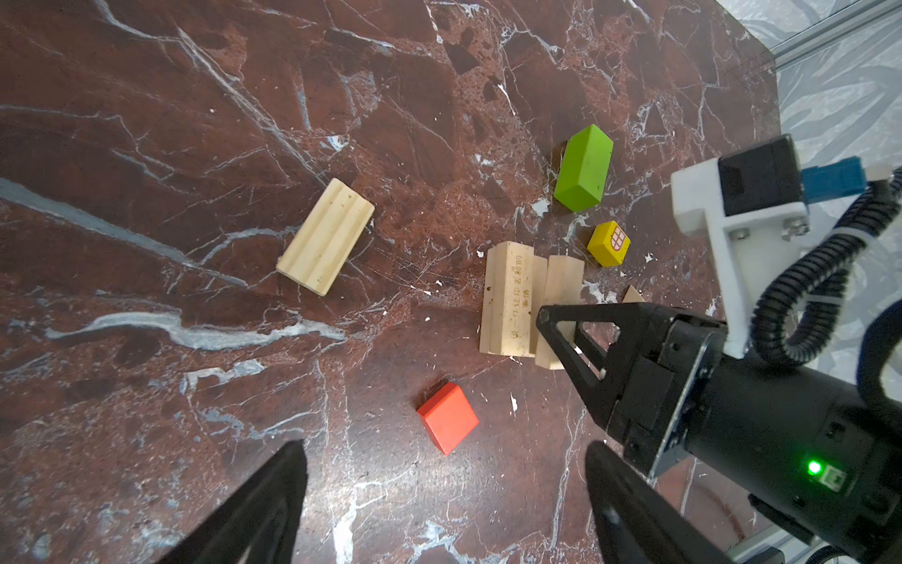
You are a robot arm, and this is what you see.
If a tracker's offset is estimated x minus true x (rightward positive), and it put the estimate on the yellow cube seen at (609, 243) when the truth was the red cube seen at (446, 414), is the offset positive or negative?
=> Positive.
Which side of the yellow cube seen at (609, 243), right or left from the camera's view, can a gripper come in from sideways with no risk of bumping the red cube seen at (446, 414)?
=> Right.
